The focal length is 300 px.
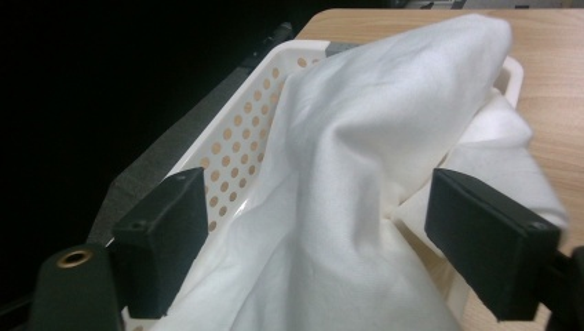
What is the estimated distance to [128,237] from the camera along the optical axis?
6.2cm

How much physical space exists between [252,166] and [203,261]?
87mm

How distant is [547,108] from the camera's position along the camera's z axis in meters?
0.226

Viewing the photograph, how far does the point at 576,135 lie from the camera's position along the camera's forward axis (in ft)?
0.682

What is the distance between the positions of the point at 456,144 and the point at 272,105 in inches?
6.45

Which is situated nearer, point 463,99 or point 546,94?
point 463,99

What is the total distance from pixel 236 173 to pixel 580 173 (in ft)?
0.787

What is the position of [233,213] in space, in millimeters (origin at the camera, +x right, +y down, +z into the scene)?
(-49, 41, 255)

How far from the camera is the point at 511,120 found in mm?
127

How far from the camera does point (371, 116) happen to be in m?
0.106

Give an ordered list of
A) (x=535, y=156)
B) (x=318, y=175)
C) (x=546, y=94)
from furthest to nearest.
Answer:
(x=546, y=94), (x=535, y=156), (x=318, y=175)

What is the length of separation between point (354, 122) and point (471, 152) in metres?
0.056

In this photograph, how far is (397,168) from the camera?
0.384 ft

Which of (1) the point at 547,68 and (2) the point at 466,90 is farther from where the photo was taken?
(1) the point at 547,68

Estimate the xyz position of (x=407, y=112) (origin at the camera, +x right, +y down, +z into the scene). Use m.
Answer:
(0.044, -0.020, 0.113)

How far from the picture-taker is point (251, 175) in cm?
26.3

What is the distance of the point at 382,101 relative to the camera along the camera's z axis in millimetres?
110
